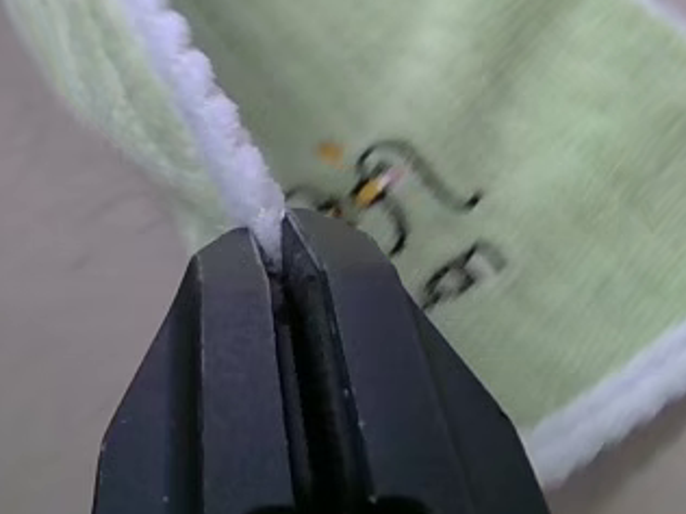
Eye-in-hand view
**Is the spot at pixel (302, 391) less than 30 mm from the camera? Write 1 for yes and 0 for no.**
0

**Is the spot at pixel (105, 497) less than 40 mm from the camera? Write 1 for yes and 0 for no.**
0

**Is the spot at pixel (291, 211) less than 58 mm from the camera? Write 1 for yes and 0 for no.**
0

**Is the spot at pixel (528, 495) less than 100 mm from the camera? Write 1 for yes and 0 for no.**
1

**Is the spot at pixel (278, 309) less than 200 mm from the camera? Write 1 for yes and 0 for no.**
1

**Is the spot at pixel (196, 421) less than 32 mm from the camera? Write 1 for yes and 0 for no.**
0

